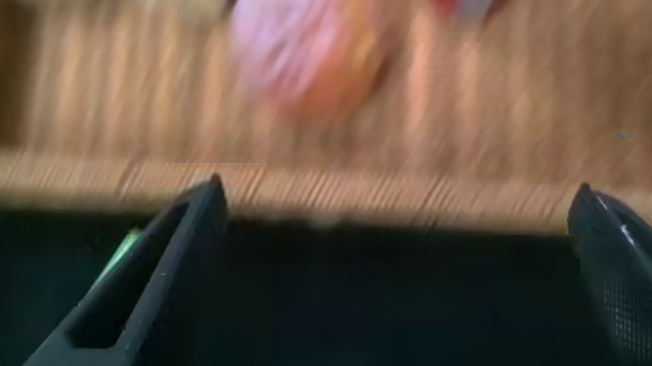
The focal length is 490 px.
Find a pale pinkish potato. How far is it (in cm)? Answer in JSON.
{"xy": [307, 29], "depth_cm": 21.5}
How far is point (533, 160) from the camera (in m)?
0.265
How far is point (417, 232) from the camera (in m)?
0.265
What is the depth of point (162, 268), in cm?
9.8
